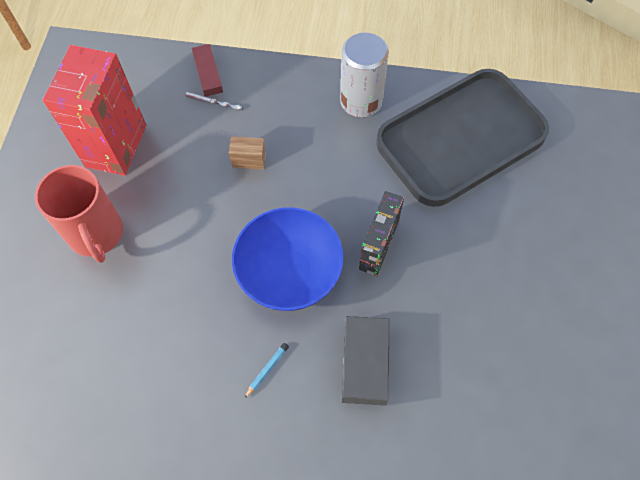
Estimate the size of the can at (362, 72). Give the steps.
Actual size ≈ 12.7 cm
Edge pixels: (358, 116), (367, 32)
Size in the image = √((367 - 358)² + (116 - 32)²) = 84 px
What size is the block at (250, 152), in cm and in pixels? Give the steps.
Actual size ≈ 5.2 cm
Edge pixels: (229, 151), (265, 154)
Size in the image = √((265 - 229)² + (154 - 151)²) = 36 px
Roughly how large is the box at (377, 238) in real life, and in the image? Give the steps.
Actual size ≈ 11.1 cm
Edge pixels: (365, 271), (395, 195)
Size in the image = √((395 - 365)² + (271 - 195)²) = 82 px
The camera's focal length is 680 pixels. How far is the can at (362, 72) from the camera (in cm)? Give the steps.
Distance from the camera = focal length · actual size / size in the image = 680 · 12.7 / 84 = 102.8 cm
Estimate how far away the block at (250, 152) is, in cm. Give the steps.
Distance from the camera = focal length · actual size / size in the image = 680 · 5.2 / 36 = 98.2 cm
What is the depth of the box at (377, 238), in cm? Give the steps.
Distance from the camera = focal length · actual size / size in the image = 680 · 11.1 / 82 = 92.0 cm
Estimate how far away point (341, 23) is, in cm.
217.4
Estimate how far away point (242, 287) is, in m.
0.88
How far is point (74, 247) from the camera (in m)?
0.93
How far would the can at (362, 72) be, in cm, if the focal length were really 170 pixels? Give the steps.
Distance from the camera = focal length · actual size / size in the image = 170 · 12.7 / 84 = 25.7 cm
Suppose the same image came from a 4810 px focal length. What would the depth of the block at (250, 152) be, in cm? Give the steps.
Distance from the camera = focal length · actual size / size in the image = 4810 · 5.2 / 36 = 694.8 cm
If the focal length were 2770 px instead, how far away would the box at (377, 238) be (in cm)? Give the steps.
Distance from the camera = focal length · actual size / size in the image = 2770 · 11.1 / 82 = 375.0 cm
